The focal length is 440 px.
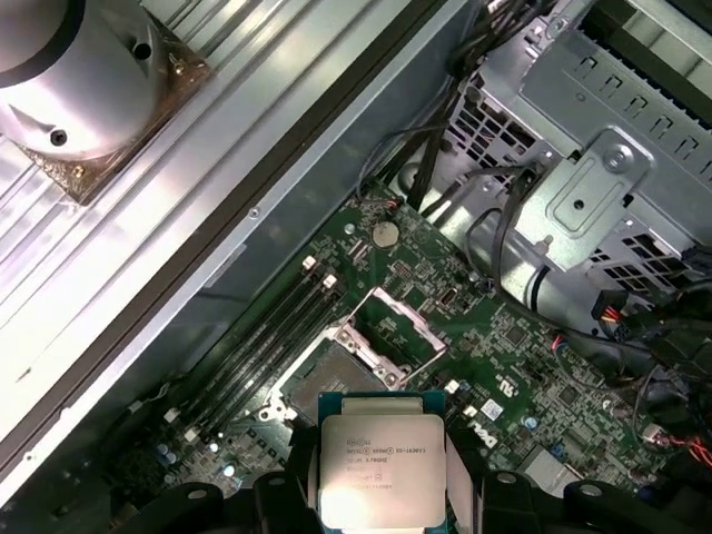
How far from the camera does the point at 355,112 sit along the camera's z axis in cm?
19.2

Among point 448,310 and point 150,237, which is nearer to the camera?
point 448,310

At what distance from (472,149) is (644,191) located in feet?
0.40

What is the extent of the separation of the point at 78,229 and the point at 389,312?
0.27 m

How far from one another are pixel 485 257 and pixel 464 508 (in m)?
0.25

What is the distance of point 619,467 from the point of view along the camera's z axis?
1.044ft

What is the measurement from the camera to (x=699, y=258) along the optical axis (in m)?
0.24

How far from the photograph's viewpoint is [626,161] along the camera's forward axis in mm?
256

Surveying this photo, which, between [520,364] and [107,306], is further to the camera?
[107,306]

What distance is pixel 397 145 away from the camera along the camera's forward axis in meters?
0.34

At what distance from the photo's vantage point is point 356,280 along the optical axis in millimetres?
334

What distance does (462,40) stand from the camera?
0.27m

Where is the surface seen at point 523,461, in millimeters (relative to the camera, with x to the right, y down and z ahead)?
(122, 137, 318)

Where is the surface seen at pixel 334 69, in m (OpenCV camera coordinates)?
(-0.018, -0.171, 0.369)

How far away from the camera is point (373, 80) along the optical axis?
19.3 centimetres

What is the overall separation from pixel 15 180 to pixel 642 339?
48.3 cm

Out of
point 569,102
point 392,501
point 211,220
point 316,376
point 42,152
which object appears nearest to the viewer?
point 392,501

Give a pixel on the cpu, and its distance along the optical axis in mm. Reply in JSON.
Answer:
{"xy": [381, 458], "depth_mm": 145}
